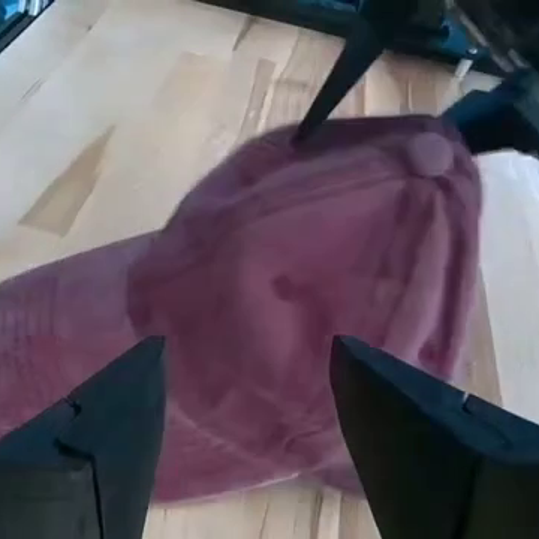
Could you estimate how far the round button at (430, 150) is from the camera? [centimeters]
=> 17.4 centimeters
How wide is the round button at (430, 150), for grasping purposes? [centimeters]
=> 1.7 centimeters
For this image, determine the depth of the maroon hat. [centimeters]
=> 17.9 centimeters
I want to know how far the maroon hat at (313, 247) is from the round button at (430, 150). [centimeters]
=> 5.4 centimeters
